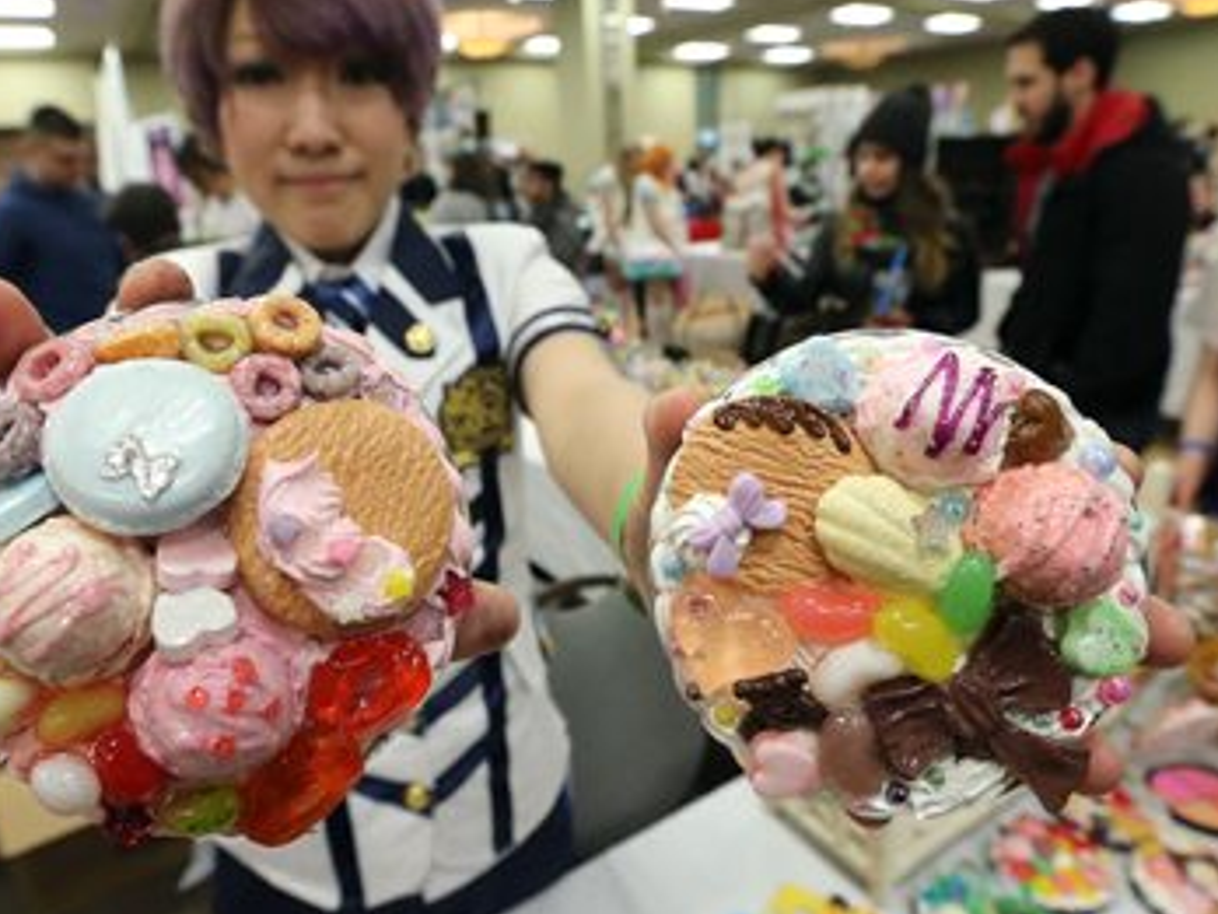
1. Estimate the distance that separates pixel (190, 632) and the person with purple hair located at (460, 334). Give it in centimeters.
Around 42.8 centimeters.
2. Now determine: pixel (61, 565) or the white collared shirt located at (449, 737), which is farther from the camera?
The white collared shirt located at (449, 737), by depth.
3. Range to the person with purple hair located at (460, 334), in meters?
Roughly 0.840 meters.
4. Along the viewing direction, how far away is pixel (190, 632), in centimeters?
45.0 centimeters or so.
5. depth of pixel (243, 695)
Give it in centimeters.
Depth: 44.9 centimeters.
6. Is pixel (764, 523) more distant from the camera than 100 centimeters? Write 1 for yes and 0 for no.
0
